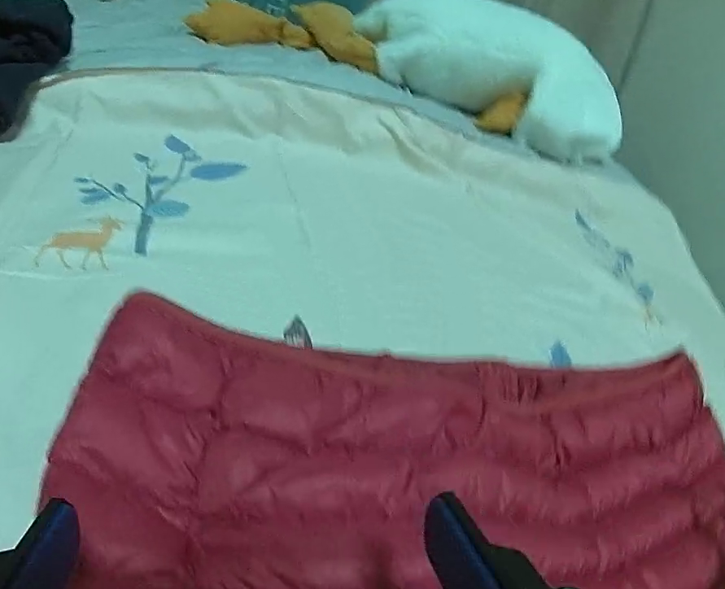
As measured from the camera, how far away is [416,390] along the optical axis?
20.1 cm

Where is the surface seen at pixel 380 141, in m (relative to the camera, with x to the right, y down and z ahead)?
(0.027, -0.185, 0.590)

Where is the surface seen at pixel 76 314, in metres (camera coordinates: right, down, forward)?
(-0.172, 0.008, 0.268)

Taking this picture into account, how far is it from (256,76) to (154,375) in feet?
1.54

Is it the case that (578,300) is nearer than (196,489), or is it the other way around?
(196,489)

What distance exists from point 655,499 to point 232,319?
0.27m

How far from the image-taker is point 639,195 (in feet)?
2.50

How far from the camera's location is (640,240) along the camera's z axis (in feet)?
2.38

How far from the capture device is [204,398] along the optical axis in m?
0.17

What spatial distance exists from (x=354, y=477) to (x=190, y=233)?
10.53 inches

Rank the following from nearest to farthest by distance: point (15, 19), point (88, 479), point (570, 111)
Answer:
point (88, 479), point (15, 19), point (570, 111)

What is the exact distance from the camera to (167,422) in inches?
6.22

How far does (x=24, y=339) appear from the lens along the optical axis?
0.24 m

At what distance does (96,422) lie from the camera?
14.4 cm

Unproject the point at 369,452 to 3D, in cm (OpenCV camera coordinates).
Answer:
(0.4, 5.7, 17.6)

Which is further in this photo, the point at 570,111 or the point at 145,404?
the point at 570,111

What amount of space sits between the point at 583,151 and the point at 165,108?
2.067ft

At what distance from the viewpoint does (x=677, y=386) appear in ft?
0.99

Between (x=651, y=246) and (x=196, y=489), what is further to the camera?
(x=651, y=246)

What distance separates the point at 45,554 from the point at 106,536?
0.171ft

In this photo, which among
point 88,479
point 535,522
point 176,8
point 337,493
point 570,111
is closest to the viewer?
point 88,479

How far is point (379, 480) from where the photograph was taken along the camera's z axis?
166mm

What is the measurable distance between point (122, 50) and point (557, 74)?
24.70 inches
